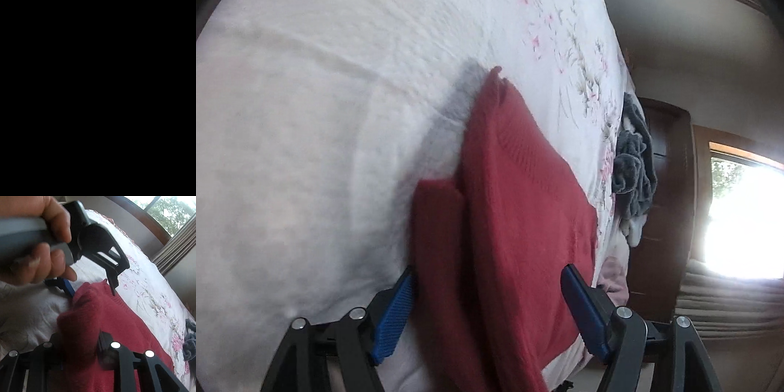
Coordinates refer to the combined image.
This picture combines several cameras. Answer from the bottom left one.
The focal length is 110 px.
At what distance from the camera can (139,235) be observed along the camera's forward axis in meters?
1.496

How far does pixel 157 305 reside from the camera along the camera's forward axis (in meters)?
0.560

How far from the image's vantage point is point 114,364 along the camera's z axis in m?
0.068

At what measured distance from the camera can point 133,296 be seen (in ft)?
1.428

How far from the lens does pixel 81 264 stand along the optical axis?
0.321 meters

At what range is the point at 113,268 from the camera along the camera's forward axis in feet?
0.627

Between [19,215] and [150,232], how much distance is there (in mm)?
1818

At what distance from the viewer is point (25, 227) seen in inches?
2.54

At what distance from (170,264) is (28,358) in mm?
1758

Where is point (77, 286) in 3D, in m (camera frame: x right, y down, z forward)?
(-0.046, -0.017, 0.258)

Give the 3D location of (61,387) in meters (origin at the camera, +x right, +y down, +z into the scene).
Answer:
(-0.042, 0.123, 0.107)

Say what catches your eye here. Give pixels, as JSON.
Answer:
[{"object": "red knitted sweater", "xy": [118, 323]}]

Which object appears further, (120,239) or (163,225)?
(163,225)

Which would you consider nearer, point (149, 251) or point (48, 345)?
point (48, 345)

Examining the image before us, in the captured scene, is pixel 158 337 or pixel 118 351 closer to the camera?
pixel 118 351

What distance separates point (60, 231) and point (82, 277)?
195 millimetres

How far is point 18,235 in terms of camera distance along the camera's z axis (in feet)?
0.195

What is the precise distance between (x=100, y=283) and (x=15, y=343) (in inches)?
10.18
